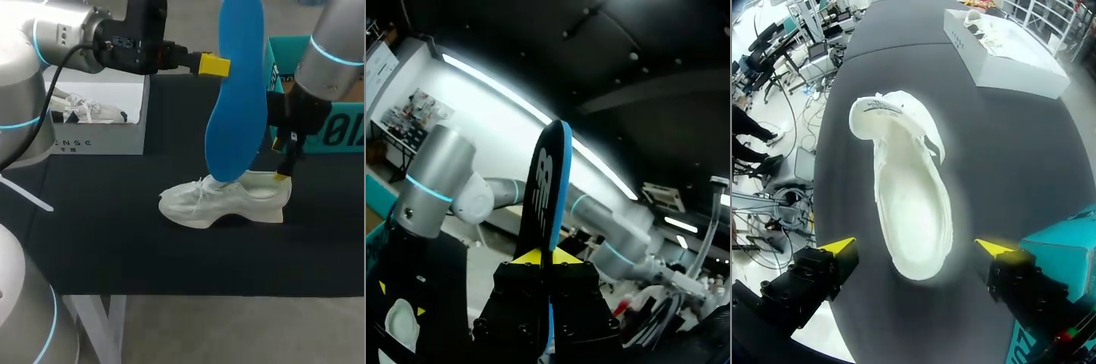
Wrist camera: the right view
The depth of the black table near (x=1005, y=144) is 26.6 cm.
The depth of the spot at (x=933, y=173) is 16.0 cm.
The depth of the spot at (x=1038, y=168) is 24.9 cm.
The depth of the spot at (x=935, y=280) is 22.3 cm.
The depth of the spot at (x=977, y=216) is 24.2 cm.
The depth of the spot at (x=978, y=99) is 29.4 cm.
